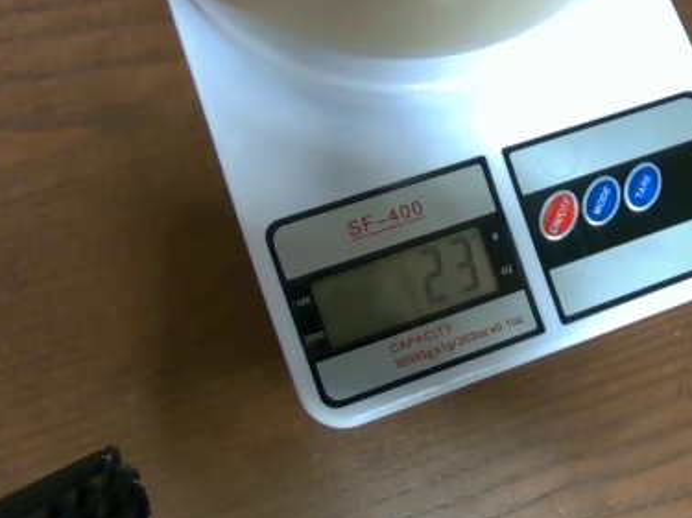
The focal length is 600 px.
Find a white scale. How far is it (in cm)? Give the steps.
Position in the image: (489, 194)
Edges: (233, 202), (690, 44)
Span in pixels = sqrt((690 - 233)^2 + (202 - 44)^2) = 484 px
Actual span ≈ 14.7 cm
Depth = focal length * actual span / span in pixels = 600 * 14.7 / 484 = 18.2 cm
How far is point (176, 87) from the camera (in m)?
0.194
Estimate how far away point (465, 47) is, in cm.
16.6
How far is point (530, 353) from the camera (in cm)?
17.6
